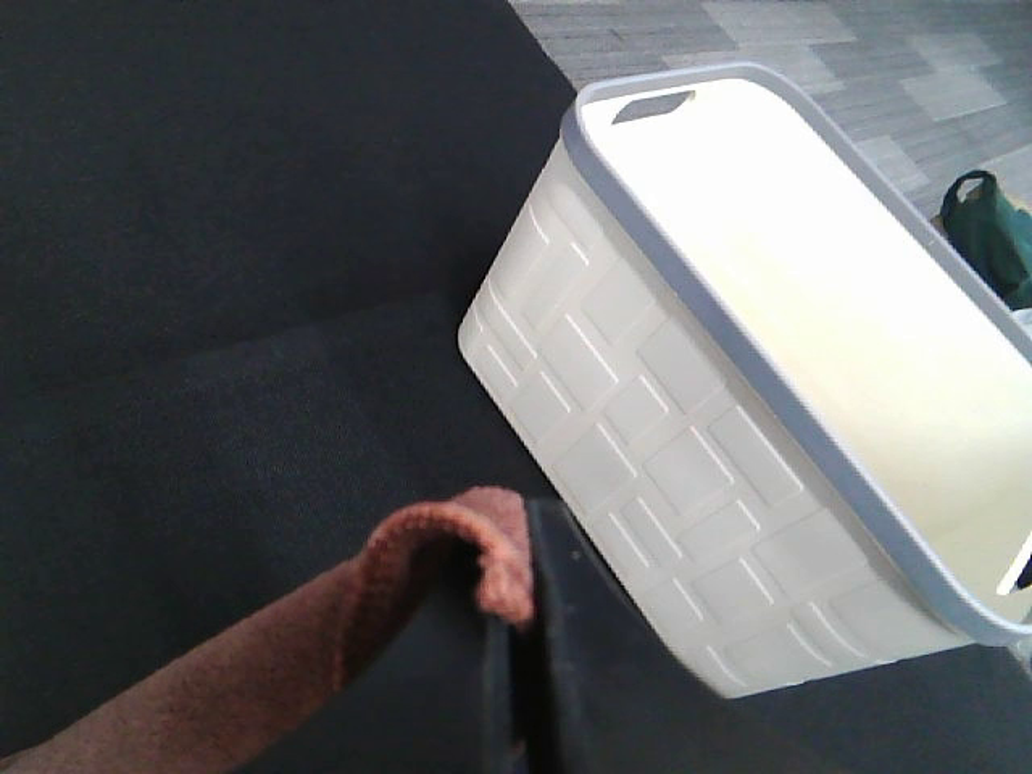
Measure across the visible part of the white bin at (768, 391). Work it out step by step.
Actual size ≈ 33.4 cm
Opposite edges: (576, 103), (955, 645)
Size in the image = √((955 − 576)² + (645 − 103)²) = 661 px
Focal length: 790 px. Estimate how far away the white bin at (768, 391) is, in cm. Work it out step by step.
Distance from the camera = focal length × actual size / size in the image = 790 × 33.4 / 661 = 39.9 cm
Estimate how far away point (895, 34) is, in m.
3.714
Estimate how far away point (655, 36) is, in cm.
264.8
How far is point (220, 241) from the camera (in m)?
0.530
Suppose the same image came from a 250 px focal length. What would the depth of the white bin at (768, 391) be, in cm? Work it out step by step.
Distance from the camera = focal length × actual size / size in the image = 250 × 33.4 / 661 = 12.6 cm
